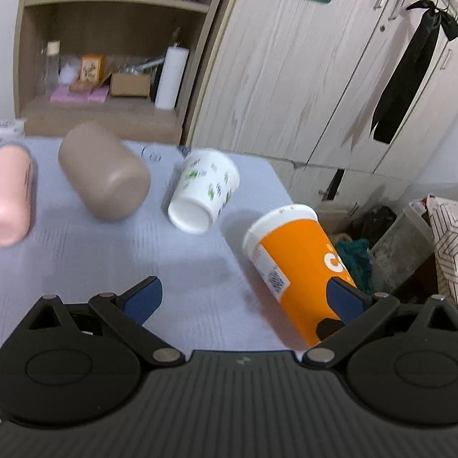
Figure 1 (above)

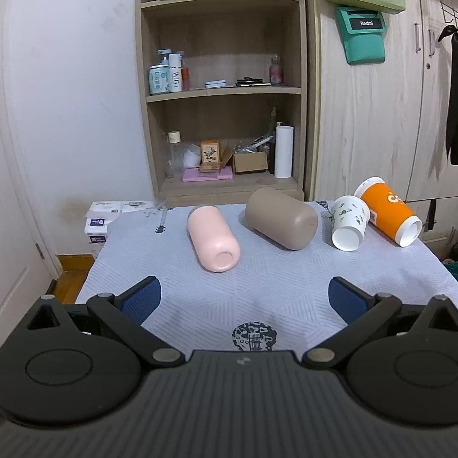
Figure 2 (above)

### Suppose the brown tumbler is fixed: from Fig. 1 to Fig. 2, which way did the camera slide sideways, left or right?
left

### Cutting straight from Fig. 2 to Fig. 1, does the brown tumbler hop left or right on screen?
left

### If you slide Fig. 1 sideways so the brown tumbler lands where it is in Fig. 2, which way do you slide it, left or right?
right

